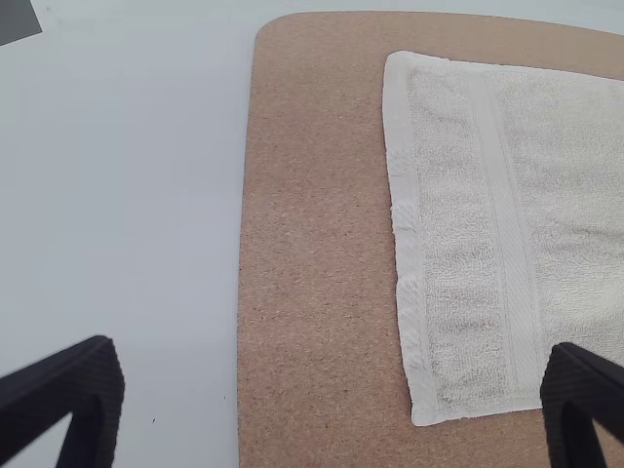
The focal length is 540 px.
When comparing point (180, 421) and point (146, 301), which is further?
point (146, 301)

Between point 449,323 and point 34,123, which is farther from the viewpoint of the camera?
point 34,123

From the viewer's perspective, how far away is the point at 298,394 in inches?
11.14

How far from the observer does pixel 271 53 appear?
406 millimetres

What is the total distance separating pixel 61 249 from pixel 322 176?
0.19m

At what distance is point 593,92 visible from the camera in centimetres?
39.3

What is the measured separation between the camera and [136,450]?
0.875 ft

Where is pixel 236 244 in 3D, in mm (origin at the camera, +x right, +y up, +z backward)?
(-61, 0, -327)

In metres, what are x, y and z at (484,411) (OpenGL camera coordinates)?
(0.083, -0.094, -0.278)

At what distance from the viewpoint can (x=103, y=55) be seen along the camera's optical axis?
0.41m

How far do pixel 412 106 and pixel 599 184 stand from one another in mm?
150

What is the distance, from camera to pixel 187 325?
11.90 inches

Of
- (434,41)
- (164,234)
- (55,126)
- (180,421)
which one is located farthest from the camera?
(434,41)

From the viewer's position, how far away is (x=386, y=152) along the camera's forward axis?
35.7 centimetres

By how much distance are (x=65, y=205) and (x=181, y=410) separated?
0.17m

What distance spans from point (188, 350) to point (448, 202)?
185 mm

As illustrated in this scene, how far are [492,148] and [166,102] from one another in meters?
0.24

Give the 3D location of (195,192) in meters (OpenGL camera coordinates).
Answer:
(-0.093, 0.034, -0.344)

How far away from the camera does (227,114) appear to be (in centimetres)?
37.5

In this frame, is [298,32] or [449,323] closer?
[449,323]

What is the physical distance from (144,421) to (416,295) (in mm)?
175

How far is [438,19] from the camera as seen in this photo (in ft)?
1.41

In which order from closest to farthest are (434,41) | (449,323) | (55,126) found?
(449,323), (55,126), (434,41)
